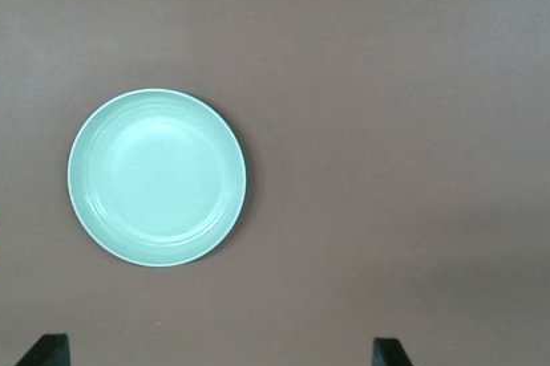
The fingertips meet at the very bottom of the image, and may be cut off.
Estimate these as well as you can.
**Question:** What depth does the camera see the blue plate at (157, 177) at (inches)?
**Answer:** 23.1 in

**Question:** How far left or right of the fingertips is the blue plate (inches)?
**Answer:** Left by 4.0 in

